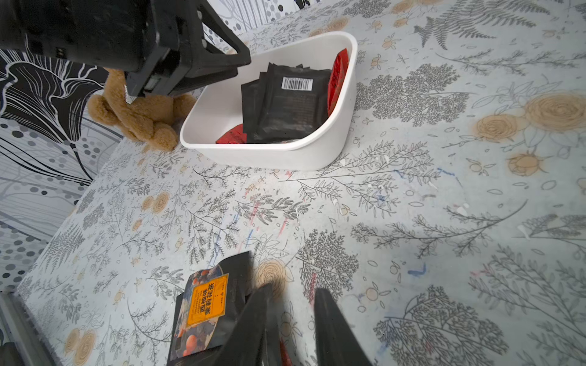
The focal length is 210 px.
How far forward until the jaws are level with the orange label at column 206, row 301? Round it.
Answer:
8 cm.
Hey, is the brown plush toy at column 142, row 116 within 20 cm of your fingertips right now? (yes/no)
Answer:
No.
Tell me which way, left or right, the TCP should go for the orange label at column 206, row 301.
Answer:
Left.
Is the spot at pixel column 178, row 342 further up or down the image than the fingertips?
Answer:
Down.
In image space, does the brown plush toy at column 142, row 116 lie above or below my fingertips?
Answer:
Above.
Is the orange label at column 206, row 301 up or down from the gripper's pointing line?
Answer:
Down.
